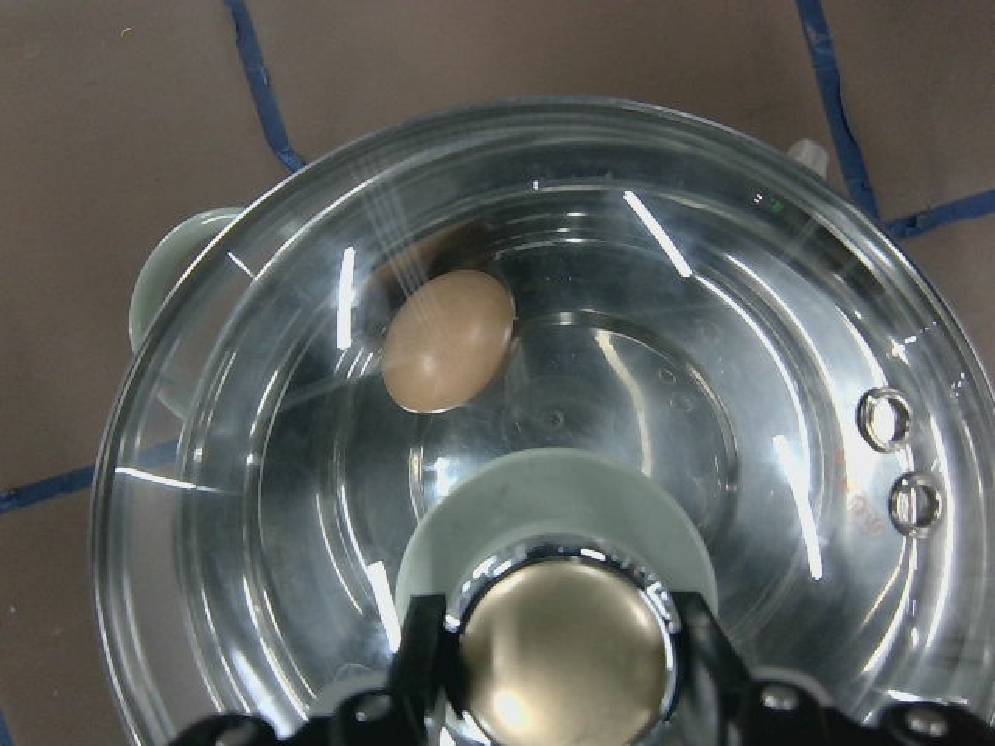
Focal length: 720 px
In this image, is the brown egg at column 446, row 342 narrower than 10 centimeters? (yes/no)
Yes
